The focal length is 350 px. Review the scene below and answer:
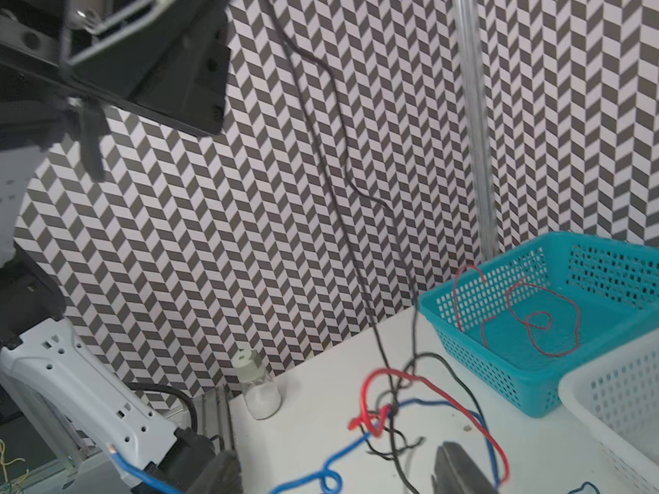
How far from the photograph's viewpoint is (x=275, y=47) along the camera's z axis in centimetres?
64.1

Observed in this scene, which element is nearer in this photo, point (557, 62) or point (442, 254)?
point (557, 62)

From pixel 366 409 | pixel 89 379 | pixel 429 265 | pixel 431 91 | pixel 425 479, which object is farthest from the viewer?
pixel 429 265

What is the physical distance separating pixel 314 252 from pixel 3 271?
20.47 inches

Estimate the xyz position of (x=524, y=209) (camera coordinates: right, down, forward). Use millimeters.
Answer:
(435, -77, 806)

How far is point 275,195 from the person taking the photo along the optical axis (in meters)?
0.703

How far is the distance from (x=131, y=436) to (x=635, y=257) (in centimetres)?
77.2

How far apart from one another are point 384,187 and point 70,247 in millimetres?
629

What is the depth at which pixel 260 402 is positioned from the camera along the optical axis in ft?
2.039

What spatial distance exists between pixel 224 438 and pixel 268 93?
59.6 centimetres

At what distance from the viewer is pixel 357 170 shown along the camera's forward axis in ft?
2.457

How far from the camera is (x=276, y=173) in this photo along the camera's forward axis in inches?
27.33

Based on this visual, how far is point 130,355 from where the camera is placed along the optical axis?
67.8cm

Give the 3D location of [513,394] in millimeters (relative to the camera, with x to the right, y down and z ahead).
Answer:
(259, 196, 495)

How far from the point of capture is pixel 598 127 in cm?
60.5

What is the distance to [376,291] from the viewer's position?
2.741ft

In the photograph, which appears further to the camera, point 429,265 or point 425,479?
point 429,265

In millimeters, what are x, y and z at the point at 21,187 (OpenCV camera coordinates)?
(-260, -46, 282)

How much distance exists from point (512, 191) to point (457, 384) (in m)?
0.450

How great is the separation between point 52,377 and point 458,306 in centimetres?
63.6

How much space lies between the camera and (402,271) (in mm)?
846

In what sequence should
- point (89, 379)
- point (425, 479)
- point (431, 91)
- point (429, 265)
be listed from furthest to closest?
point (429, 265), point (431, 91), point (425, 479), point (89, 379)

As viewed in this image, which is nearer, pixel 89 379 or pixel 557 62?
pixel 89 379
